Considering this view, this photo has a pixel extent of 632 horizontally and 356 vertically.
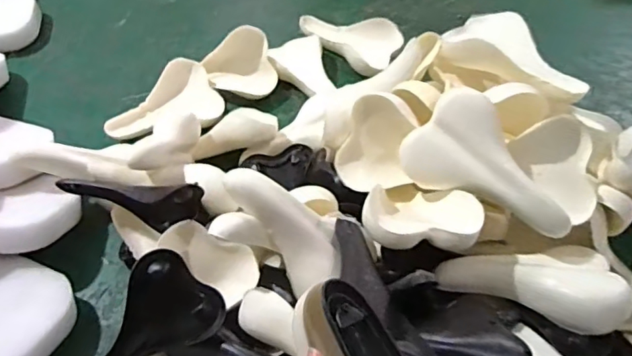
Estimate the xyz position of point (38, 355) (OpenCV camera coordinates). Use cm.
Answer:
(-43.1, 27.5, 78.1)

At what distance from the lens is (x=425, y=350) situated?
604 mm

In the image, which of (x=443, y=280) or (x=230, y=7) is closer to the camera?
(x=443, y=280)

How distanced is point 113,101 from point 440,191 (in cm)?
76.2

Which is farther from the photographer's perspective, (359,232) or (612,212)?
(612,212)

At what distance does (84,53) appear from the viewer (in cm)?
125.6

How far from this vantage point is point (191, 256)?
0.804m

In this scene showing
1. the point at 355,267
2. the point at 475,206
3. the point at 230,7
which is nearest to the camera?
the point at 355,267

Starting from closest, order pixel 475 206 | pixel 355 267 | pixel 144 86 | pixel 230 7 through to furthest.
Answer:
pixel 355 267 → pixel 475 206 → pixel 144 86 → pixel 230 7

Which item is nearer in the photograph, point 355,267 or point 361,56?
point 355,267

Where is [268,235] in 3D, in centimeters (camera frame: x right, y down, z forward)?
(-6.8, 8.0, 72.1)

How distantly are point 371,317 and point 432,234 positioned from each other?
1.139ft

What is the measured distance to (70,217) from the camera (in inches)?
36.21

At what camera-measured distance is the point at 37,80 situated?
121.3cm

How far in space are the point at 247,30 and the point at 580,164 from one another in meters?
0.719

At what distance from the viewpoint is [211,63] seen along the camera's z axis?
1177mm

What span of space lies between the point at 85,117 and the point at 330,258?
2.362ft

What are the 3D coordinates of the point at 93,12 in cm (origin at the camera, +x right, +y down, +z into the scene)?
(-59.5, -43.9, 136.1)

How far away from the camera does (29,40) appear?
1.263 metres

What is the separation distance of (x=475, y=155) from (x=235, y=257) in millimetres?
395

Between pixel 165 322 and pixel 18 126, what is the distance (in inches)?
21.64

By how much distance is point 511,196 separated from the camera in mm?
777

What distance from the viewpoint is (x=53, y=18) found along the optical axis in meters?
1.340
